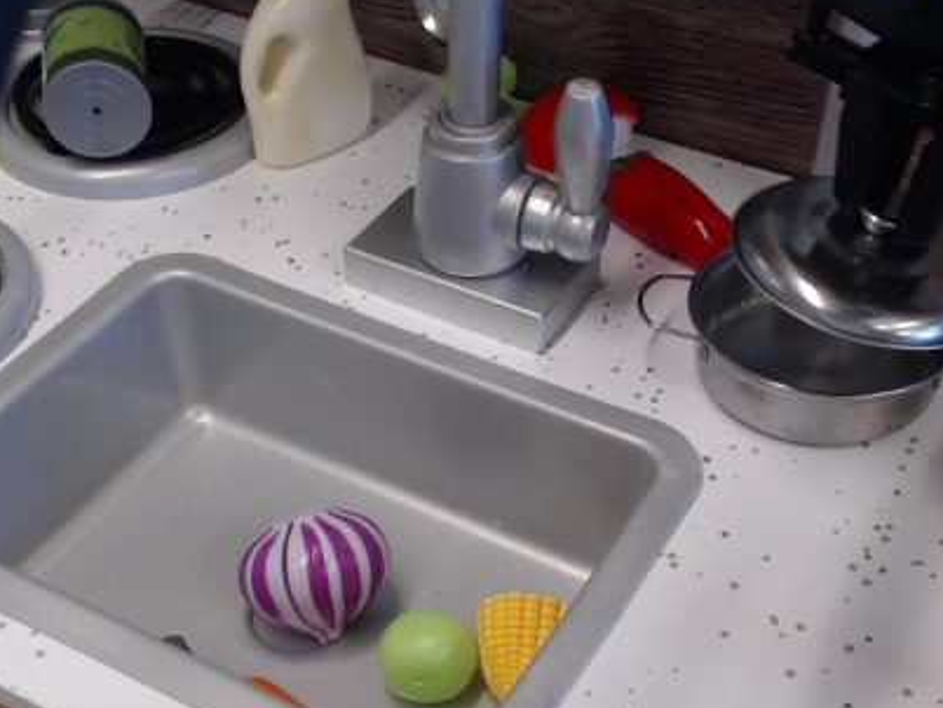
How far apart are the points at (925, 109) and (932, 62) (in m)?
0.023
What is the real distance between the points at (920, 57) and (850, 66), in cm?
3.2
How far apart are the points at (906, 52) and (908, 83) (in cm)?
1.8
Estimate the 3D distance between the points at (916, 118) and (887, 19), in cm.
3.2
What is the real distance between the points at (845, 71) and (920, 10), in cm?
3.9
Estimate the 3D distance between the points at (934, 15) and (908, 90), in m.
0.030
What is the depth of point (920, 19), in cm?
41.4
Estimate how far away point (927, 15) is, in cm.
41.1
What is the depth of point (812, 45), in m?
0.452
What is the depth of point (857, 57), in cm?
44.6
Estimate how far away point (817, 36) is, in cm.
45.2
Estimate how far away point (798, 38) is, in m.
0.454
